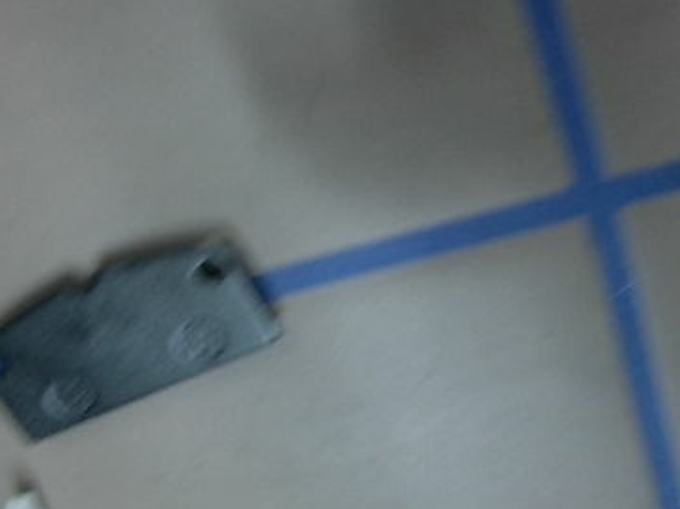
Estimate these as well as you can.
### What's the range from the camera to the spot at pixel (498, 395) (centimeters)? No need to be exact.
28cm

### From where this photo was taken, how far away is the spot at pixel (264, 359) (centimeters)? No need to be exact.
27cm

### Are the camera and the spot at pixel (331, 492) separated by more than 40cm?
no

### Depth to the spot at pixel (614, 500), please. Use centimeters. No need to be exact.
29cm

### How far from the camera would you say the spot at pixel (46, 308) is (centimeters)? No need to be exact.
26cm

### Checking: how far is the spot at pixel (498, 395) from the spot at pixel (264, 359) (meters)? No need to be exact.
0.07m

